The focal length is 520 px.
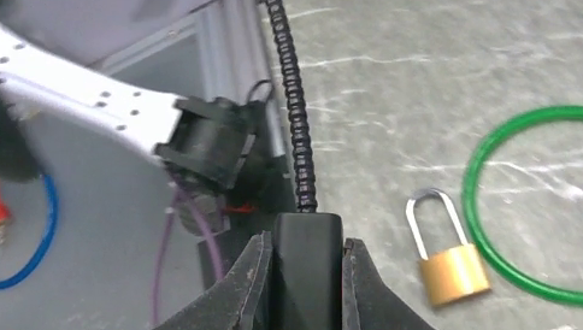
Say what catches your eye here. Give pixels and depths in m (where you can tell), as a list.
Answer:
- black coiled cable (288, 76)
- brass padlock (453, 271): 0.466 m

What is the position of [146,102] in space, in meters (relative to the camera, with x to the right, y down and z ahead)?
(-0.132, -0.056, 0.494)

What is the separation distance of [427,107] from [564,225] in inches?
7.35

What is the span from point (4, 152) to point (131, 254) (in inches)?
17.64

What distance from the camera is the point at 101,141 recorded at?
2.468 feet

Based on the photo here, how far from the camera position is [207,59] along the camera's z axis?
0.727 m

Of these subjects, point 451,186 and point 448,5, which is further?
point 448,5

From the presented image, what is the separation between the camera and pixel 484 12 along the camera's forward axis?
0.571 meters

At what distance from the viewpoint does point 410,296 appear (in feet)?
1.618

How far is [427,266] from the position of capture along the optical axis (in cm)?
48.2

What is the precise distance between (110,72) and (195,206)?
0.300 metres

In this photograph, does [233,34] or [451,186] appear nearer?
[451,186]

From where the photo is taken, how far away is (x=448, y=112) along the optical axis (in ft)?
1.789

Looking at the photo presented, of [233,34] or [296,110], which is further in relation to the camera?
[233,34]

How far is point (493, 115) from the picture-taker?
0.523 m

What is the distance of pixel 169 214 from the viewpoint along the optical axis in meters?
0.652

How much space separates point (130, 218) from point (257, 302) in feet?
2.025

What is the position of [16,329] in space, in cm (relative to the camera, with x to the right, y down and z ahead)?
(-35.5, 21.3, 69.5)
